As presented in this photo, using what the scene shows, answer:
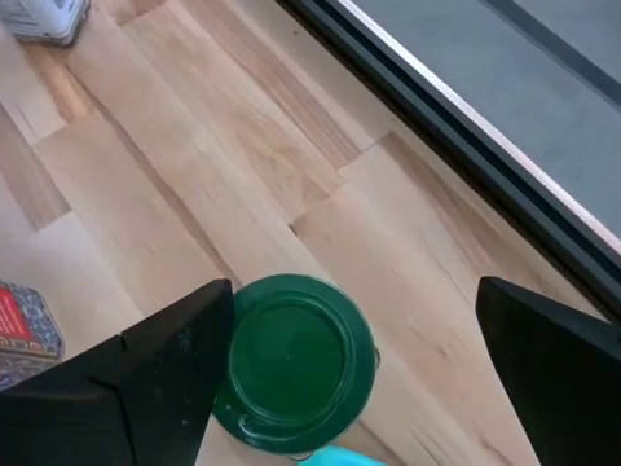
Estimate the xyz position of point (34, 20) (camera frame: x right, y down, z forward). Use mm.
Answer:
(-167, -129, 258)

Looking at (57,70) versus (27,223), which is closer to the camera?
(27,223)

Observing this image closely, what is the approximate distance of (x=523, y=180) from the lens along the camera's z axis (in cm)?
22.2

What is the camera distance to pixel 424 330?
214 mm

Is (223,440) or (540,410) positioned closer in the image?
(540,410)

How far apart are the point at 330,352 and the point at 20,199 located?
0.732 feet

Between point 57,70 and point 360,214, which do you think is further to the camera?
point 57,70

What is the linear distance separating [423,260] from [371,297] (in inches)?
1.38

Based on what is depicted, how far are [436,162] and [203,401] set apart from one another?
0.201 metres

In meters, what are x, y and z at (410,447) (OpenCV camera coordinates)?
(0.047, 0.100, 0.195)

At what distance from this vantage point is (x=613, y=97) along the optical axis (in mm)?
1218

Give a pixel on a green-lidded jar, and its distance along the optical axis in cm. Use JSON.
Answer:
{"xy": [295, 363], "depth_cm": 10.5}

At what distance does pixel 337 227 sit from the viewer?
23.5 cm

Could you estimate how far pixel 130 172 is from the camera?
0.248 m

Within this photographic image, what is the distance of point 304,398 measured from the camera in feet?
0.339

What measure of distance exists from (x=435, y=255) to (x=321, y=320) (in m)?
0.136

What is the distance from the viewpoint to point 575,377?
0.076 metres

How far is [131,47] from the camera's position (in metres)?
0.281
